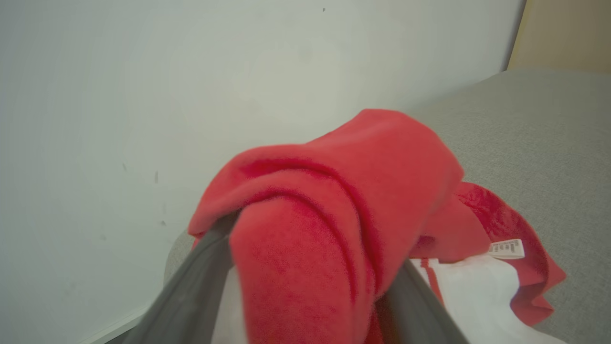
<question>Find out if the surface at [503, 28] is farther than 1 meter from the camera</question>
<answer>no</answer>
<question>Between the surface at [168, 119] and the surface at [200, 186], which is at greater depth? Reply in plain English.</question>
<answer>When the surface at [168, 119] and the surface at [200, 186] are compared by camera distance, the farther is the surface at [200, 186].</answer>
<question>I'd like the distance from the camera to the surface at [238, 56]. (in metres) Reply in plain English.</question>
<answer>The estimated depth of the surface at [238, 56] from the camera is 0.352 meters.</answer>
